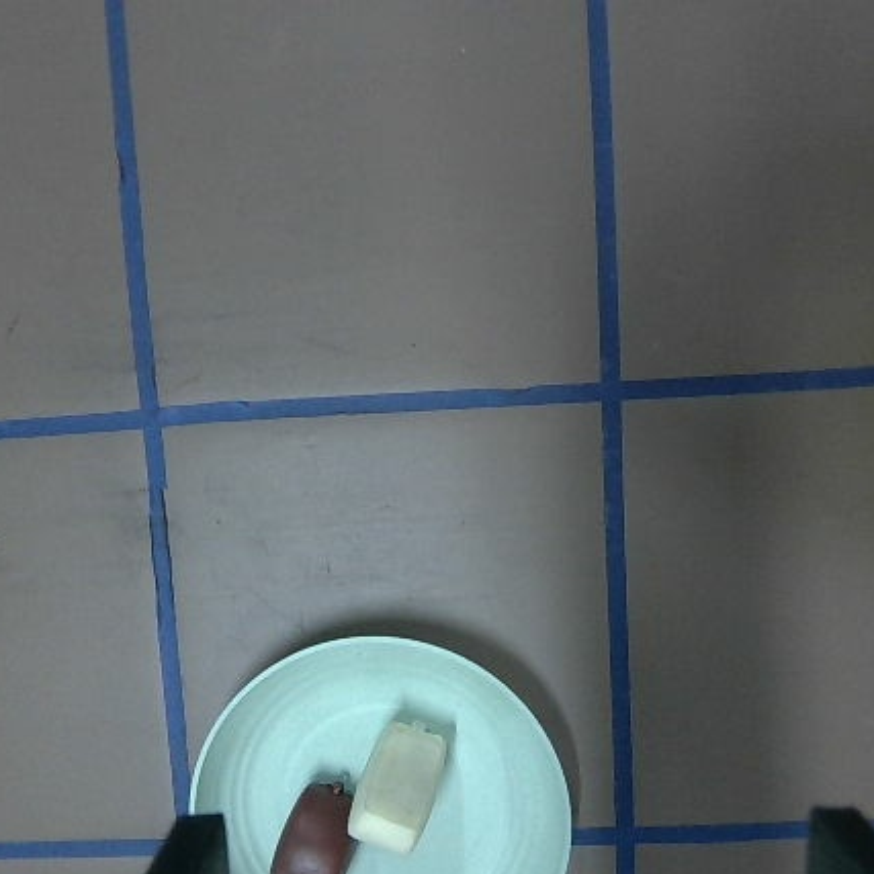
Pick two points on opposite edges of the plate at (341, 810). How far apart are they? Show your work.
Real size ≈ 19.8 cm
Edges: (193, 810), (570, 810)
Size in pixels = 570 - 193 = 377 px
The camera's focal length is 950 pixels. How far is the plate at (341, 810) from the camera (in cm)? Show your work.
Depth = focal length × real size / size in pixels = 950 × 19.8 / 377 = 49.9 cm
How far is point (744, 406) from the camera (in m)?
0.484
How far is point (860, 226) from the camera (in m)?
0.471
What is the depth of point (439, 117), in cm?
47.7
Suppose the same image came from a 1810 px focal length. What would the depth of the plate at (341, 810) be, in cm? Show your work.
Depth = focal length × real size / size in pixels = 1810 × 19.8 / 377 = 95.1 cm
